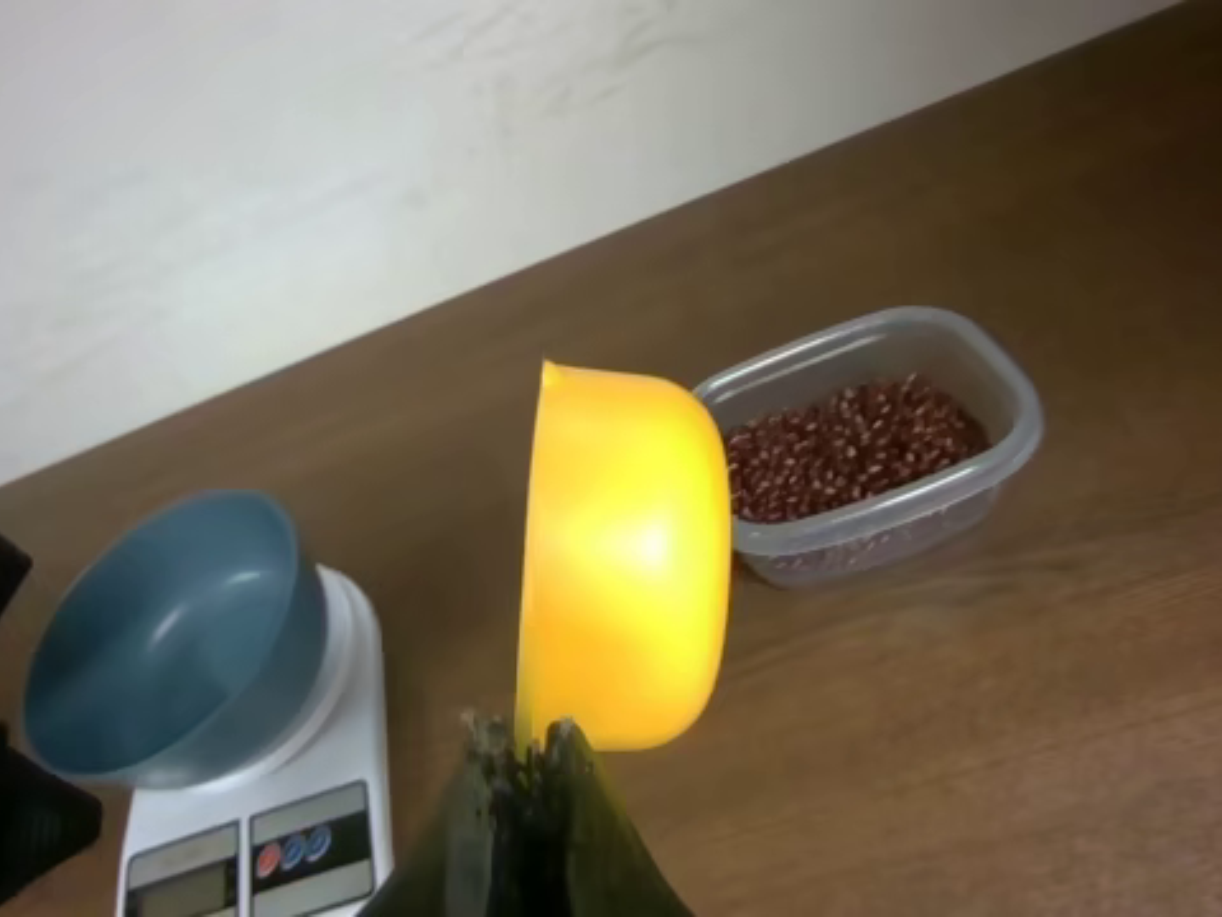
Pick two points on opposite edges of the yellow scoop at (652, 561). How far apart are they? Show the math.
Actual span: about 2.8 cm
Endpoints: (525, 551), (725, 567)
Span in the image = sqrt((725 - 525)^2 + (567 - 551)^2) = 201 px
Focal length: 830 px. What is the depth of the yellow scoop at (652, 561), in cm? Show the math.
Depth = focal length * actual span / span in the image = 830 * 2.8 / 201 = 11.6 cm
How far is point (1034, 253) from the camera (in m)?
0.523
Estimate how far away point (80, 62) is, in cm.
55.6
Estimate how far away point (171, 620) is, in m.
0.501
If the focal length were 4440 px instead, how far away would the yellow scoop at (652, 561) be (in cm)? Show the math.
Depth = focal length * actual span / span in the image = 4440 * 2.8 / 201 = 61.9 cm
